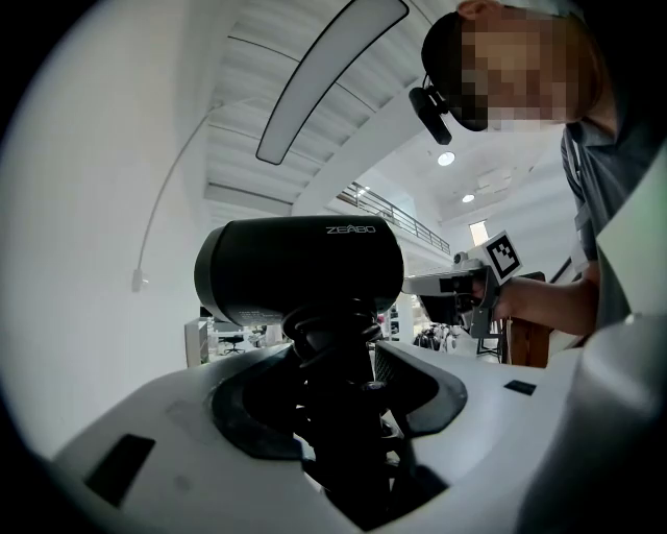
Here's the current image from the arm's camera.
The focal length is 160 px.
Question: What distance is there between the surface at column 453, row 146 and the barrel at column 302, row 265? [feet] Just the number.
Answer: 19.3

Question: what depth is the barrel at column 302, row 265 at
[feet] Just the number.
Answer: 0.3

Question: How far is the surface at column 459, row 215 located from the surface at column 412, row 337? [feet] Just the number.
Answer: 21.6

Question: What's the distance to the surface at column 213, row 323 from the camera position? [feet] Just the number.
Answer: 11.2

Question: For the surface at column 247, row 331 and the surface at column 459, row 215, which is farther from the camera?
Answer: surface at column 459, row 215

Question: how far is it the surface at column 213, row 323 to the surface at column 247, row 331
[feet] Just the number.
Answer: 3.2

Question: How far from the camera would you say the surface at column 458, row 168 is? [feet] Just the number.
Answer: 13.1

